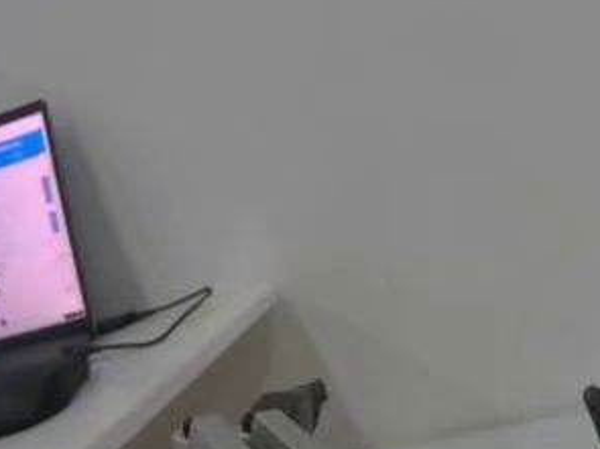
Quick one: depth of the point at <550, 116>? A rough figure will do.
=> 0.58 meters
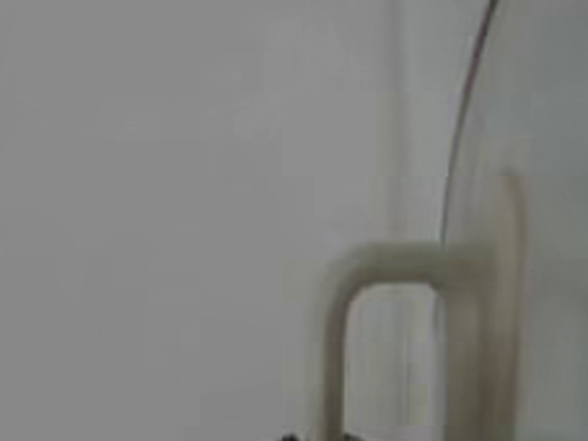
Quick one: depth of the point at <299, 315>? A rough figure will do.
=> 0.56 meters
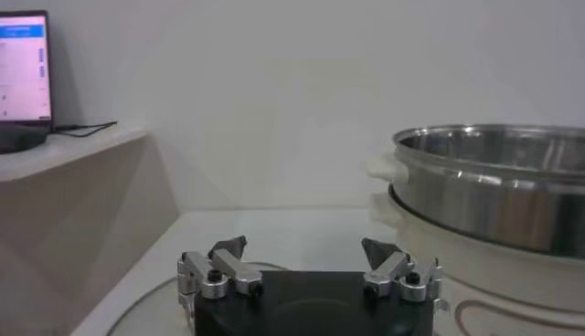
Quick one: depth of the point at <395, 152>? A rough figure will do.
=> 0.39 meters
